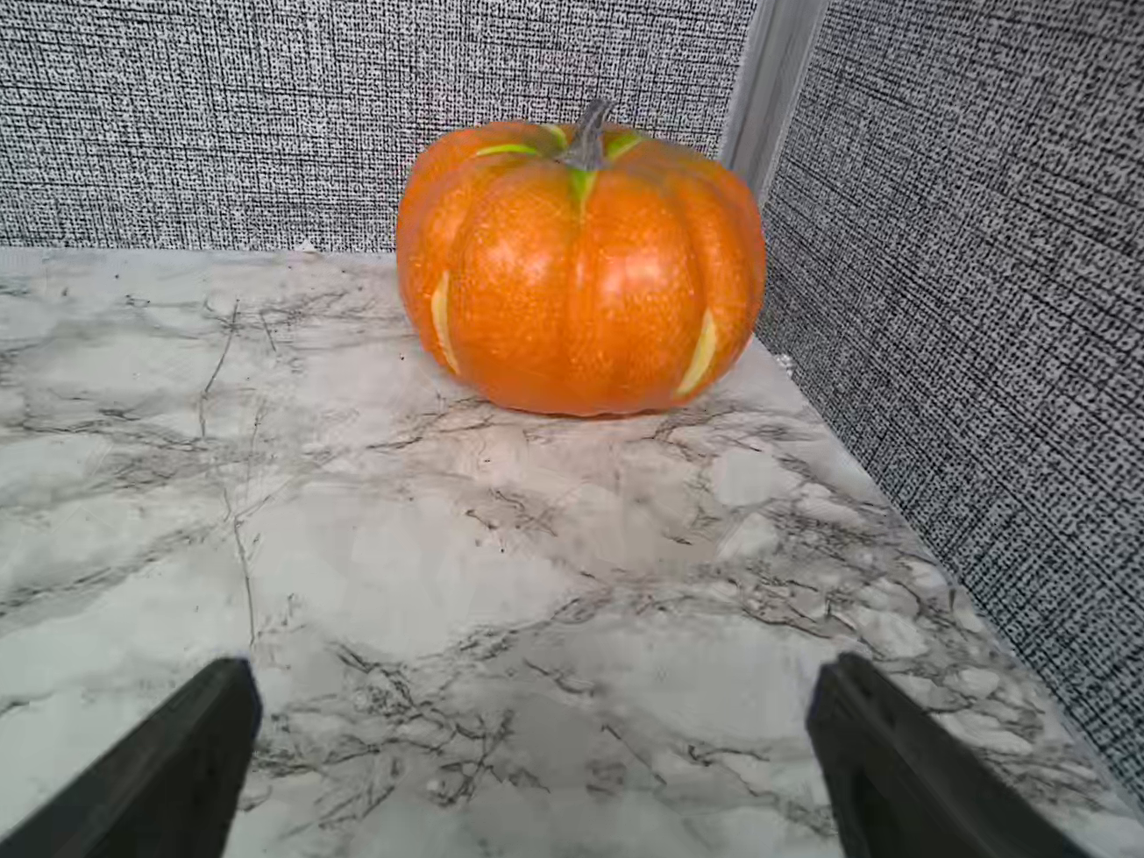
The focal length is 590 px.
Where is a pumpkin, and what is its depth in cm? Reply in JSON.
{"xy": [578, 242], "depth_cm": 27.4}
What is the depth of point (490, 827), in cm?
19.8
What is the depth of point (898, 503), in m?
0.385
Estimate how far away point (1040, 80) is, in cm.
28.9
